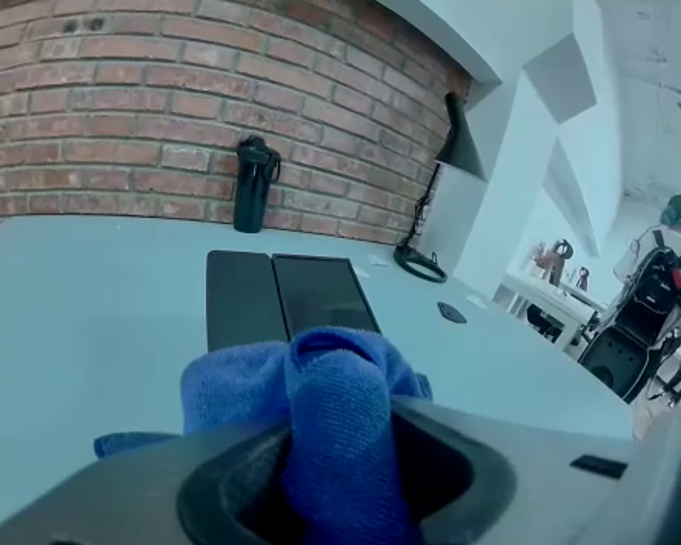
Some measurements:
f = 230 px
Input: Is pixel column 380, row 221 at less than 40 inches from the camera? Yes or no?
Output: Yes
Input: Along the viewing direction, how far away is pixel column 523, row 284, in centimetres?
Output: 107.7 centimetres
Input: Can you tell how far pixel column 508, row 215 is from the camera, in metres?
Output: 0.741 metres
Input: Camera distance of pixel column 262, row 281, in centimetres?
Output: 15.3 centimetres
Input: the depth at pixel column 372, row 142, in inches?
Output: 24.4 inches
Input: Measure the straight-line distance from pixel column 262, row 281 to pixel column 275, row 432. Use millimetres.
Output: 104 millimetres
